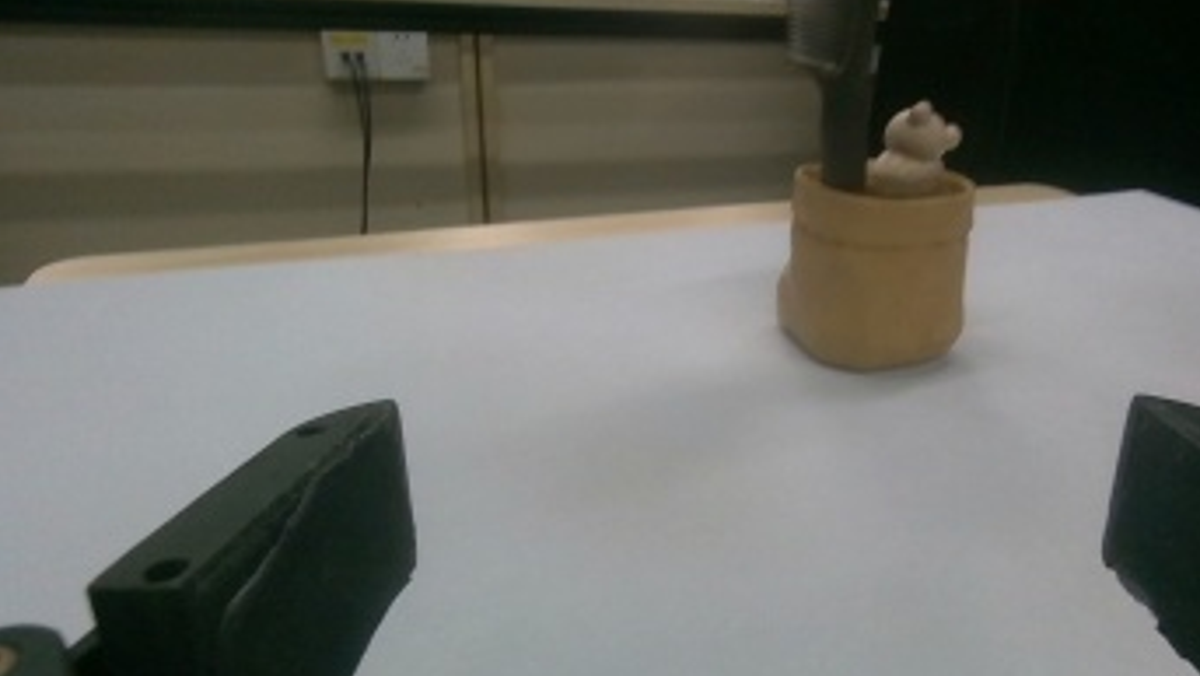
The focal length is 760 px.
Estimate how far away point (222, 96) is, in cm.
121.5
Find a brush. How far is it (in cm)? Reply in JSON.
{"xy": [837, 47], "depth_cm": 27.3}
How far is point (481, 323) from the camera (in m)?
0.351
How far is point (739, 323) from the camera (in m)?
0.369
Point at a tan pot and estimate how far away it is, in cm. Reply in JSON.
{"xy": [869, 299], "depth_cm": 31.5}
